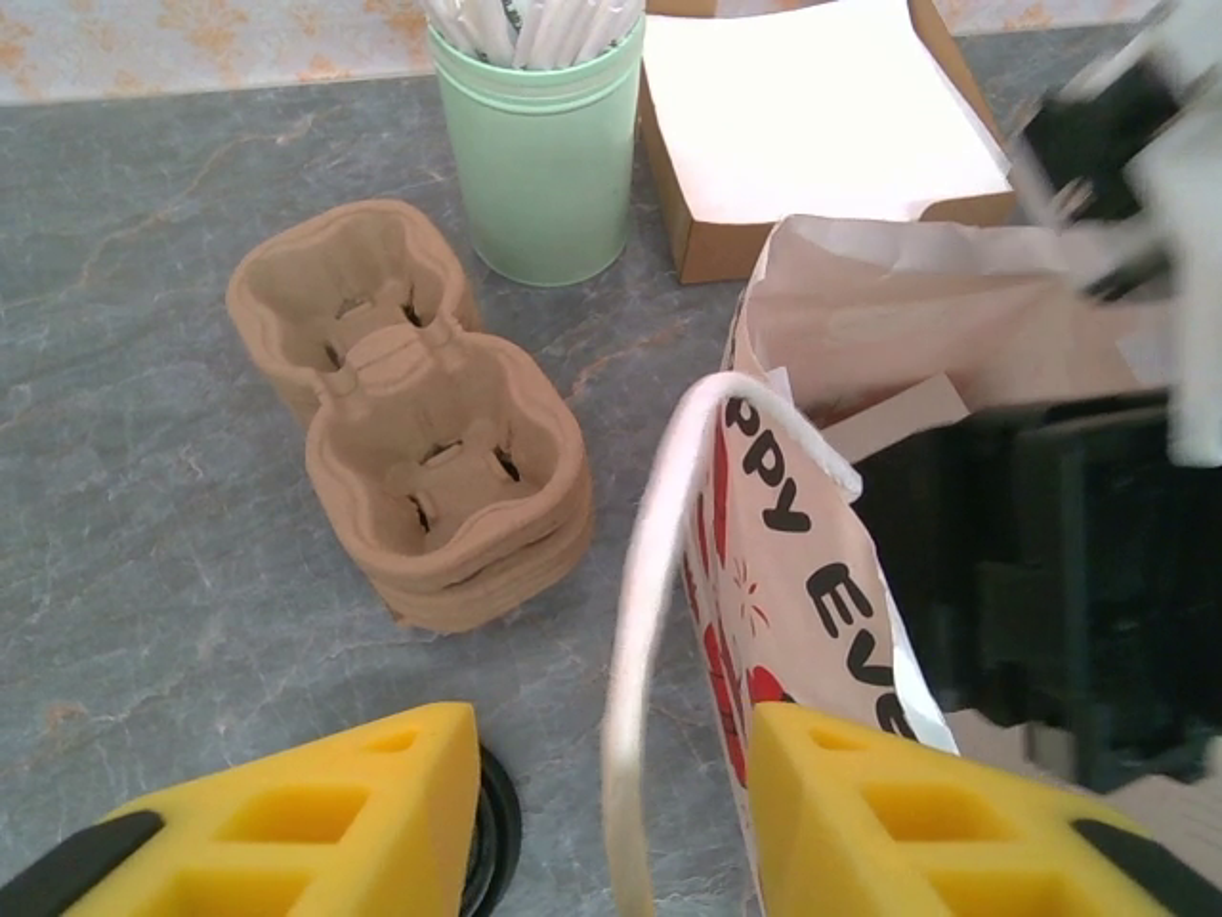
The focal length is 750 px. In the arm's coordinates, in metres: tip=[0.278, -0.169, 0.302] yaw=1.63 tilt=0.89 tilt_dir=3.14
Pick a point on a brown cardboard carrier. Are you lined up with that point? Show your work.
Brown cardboard carrier: pixel (447, 469)
Spot straight below the gripper: (573, 792)
Error right in the image: about -0.061 m
Error up in the image: about 0.136 m
Image right, in the arm's axes = (cos(yaw), sin(yaw)) = (cos(1.63), sin(1.63)) = (-0.059, 0.998)
Image up, in the arm's axes = (-sin(yaw), cos(yaw)) = (-0.998, -0.059)
Move = error right * image right + error up * image up = -0.061 * (-0.059, 0.998) + 0.136 * (-0.998, -0.059) = (-0.132, -0.069) m
Goal = tip + move = (0.278, -0.169) + (-0.132, -0.069) = (0.146, -0.238) m
Distance to move = sqrt((-0.132)^2 + (-0.069)^2) = 0.149 m
Lined up (within 0.02 m)? 0.149 >= 0.02, so no
